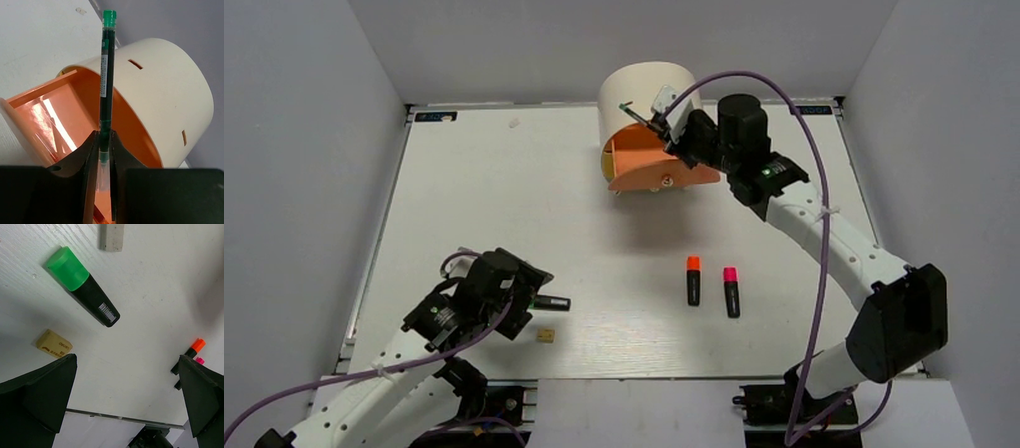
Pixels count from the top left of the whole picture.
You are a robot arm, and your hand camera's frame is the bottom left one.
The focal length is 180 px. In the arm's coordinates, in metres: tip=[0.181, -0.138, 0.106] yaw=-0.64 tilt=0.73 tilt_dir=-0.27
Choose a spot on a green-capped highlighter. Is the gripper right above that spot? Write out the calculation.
Green-capped highlighter: at (80, 292)
Going straight down, the gripper lands at: (75, 313)
Error right in the picture ≈ 0.004 m
Error up in the picture ≈ 0.029 m
Picture right, in the arm's axes = (cos(yaw), sin(yaw)) = (cos(-0.64), sin(-0.64)) = (0.802, -0.597)
Picture up, in the arm's axes = (-sin(yaw), cos(yaw)) = (0.597, 0.802)
Move = error right * picture right + error up * picture up = 0.004 * (0.802, -0.597) + 0.029 * (0.597, 0.802) = (0.021, 0.021) m
New position = tip + move = (0.181, -0.138) + (0.021, 0.021) = (0.202, -0.117) m
Length of the move = sqrt(0.021^2 + 0.021^2) = 0.030 m
Lined up (within 0.02 m)? 0.030 >= 0.02, so no
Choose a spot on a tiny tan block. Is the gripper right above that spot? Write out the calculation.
Tiny tan block: at (53, 344)
Going straight down, the gripper lands at: (75, 313)
Error right in the picture ≈ -0.034 m
Error up in the picture ≈ -0.021 m
Picture right, in the arm's axes = (cos(yaw), sin(yaw)) = (cos(-0.64), sin(-0.64)) = (0.802, -0.597)
Picture up, in the arm's axes = (-sin(yaw), cos(yaw)) = (0.597, 0.802)
Move = error right * picture right + error up * picture up = -0.034 * (0.802, -0.597) + (-0.021) * (0.597, 0.802) = (-0.040, 0.003) m
New position = tip + move = (0.181, -0.138) + (-0.040, 0.003) = (0.141, -0.135) m
Length of the move = sqrt((-0.040)^2 + 0.003^2) = 0.040 m
Lined up (within 0.02 m)? 0.040 >= 0.02, so no
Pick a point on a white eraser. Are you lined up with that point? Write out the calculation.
White eraser: at (112, 236)
Going straight down, the gripper lands at: (75, 313)
Error right in the picture ≈ 0.048 m
Error up in the picture ≈ 0.076 m
Picture right, in the arm's axes = (cos(yaw), sin(yaw)) = (cos(-0.64), sin(-0.64)) = (0.802, -0.597)
Picture up, in the arm's axes = (-sin(yaw), cos(yaw)) = (0.597, 0.802)
Move = error right * picture right + error up * picture up = 0.048 * (0.802, -0.597) + 0.076 * (0.597, 0.802) = (0.084, 0.032) m
New position = tip + move = (0.181, -0.138) + (0.084, 0.032) = (0.265, -0.106) m
Length of the move = sqrt(0.084^2 + 0.032^2) = 0.090 m
Lined up (within 0.02 m)? 0.090 >= 0.02, so no
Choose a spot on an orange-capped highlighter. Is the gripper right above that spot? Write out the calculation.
Orange-capped highlighter: at (192, 350)
Going straight down, the gripper lands at: (75, 313)
Error right in the picture ≈ 0.249 m
Error up in the picture ≈ -0.176 m
Picture right, in the arm's axes = (cos(yaw), sin(yaw)) = (cos(-0.64), sin(-0.64)) = (0.802, -0.597)
Picture up, in the arm's axes = (-sin(yaw), cos(yaw)) = (0.597, 0.802)
Move = error right * picture right + error up * picture up = 0.249 * (0.802, -0.597) + (-0.176) * (0.597, 0.802) = (0.095, -0.290) m
New position = tip + move = (0.181, -0.138) + (0.095, -0.290) = (0.276, -0.428) m
Length of the move = sqrt(0.095^2 + (-0.290)^2) = 0.305 m
Lined up (within 0.02 m)? 0.305 >= 0.02, so no
